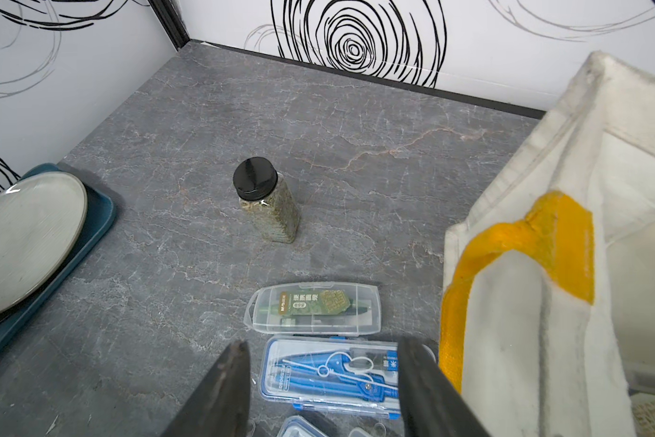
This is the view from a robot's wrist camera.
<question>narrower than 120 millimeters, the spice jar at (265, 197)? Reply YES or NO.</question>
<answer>YES</answer>
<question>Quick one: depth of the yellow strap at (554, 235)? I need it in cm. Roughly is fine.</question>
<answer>13 centimeters</answer>
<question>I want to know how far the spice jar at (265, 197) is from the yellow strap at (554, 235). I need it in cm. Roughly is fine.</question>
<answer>23 centimeters</answer>
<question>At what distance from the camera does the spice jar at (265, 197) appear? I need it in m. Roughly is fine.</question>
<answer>0.31 meters</answer>
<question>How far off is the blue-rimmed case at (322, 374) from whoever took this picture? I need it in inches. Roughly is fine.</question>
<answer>11 inches</answer>
